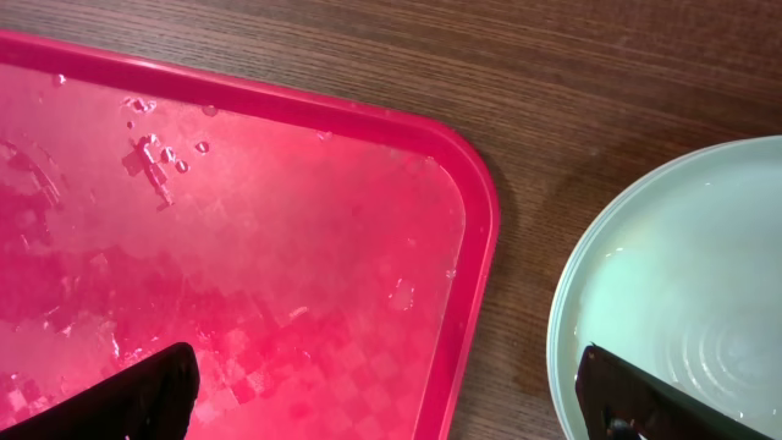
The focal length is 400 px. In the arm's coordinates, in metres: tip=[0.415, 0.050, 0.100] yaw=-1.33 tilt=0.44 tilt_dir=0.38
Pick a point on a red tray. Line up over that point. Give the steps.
Red tray: pixel (295, 256)
Going straight down, the gripper lands at: (402, 289)
Offset right in the image ~ -0.056 m
Offset up in the image ~ 0.016 m
Image right, in the arm's axes = (cos(yaw), sin(yaw)) = (cos(-1.33), sin(-1.33)) = (0.238, -0.971)
Image up, in the arm's axes = (-sin(yaw), cos(yaw)) = (0.971, 0.238)
Move = offset right * image right + offset up * image up = -0.056 * (0.238, -0.971) + 0.016 * (0.971, 0.238) = (0.002, 0.058) m
Goal = tip + move = (0.415, 0.050) + (0.002, 0.058) = (0.417, 0.108) m
Length of the move = sqrt(0.002**2 + 0.058**2) = 0.058 m
Already lined up (within 0.02 m)? 0.058 >= 0.02, so no
